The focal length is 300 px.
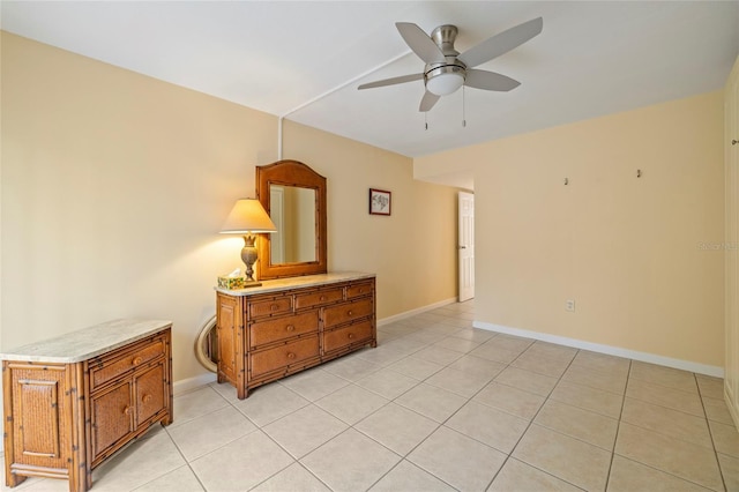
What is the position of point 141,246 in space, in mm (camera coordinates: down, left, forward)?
(4, 1720, 2270)

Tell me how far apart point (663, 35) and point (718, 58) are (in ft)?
2.19

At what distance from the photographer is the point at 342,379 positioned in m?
2.62

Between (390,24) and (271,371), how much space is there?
8.46 feet

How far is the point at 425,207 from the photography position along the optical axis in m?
4.95

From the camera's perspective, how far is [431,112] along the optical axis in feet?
9.79

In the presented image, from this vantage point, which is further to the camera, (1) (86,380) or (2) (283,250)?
(2) (283,250)

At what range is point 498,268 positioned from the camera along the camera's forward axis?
3898 millimetres

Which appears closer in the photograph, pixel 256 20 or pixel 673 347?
pixel 256 20

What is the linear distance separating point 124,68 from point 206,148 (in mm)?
709

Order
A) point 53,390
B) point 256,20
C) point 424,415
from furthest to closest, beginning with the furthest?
point 424,415 → point 256,20 → point 53,390

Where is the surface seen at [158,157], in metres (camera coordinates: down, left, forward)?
(-0.69, 1.64, 2.34)

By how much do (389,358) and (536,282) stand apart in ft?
6.55

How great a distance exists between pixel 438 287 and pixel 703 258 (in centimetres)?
316

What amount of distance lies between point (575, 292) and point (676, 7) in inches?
100

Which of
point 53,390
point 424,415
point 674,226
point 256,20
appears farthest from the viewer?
point 674,226

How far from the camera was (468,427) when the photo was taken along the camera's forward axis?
1925 millimetres

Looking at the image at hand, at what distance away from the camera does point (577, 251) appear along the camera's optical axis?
10.8 feet

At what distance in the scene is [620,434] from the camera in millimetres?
1846

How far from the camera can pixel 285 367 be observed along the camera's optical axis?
2.54 metres

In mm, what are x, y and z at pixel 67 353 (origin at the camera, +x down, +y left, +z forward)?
(519, 1451, 1446)

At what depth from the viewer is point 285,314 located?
99.7 inches

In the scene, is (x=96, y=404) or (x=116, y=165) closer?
(x=96, y=404)
